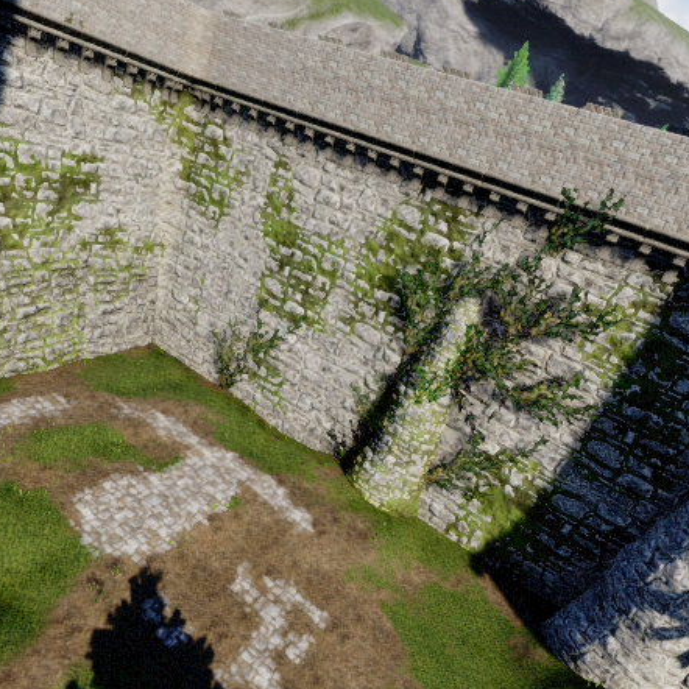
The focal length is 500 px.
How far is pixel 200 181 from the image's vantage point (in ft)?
79.3

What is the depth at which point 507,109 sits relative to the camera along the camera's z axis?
1730cm

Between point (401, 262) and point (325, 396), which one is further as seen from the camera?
point (325, 396)

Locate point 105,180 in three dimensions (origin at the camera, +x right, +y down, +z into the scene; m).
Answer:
(-10.40, -7.04, 21.61)

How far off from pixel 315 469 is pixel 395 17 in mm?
64623

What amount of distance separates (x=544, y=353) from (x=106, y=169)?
19330 millimetres

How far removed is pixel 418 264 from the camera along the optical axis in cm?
1996

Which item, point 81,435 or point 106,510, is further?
point 81,435

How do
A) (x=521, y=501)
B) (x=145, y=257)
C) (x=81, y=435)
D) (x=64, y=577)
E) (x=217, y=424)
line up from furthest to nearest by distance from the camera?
(x=145, y=257) > (x=217, y=424) > (x=521, y=501) > (x=81, y=435) > (x=64, y=577)

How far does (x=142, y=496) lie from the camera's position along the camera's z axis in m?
16.9

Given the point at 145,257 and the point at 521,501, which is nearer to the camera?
the point at 521,501

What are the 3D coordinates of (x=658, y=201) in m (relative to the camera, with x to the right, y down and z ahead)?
(9.37, -4.20, 15.83)

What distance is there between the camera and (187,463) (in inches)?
757

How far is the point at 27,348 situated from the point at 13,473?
7.09 meters

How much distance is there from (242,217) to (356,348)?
8168 millimetres

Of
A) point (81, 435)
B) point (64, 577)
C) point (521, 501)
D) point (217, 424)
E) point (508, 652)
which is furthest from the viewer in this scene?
point (217, 424)

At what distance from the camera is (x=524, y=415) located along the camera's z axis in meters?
19.0

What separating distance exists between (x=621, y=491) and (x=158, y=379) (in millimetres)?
20014

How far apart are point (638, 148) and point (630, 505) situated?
11785 millimetres

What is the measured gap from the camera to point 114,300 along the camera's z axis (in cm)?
2394

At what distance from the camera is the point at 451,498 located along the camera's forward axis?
2085 cm

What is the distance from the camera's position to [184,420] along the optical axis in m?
21.6

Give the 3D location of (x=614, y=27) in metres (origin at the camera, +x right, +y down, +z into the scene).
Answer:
(40.88, -47.91, 81.98)
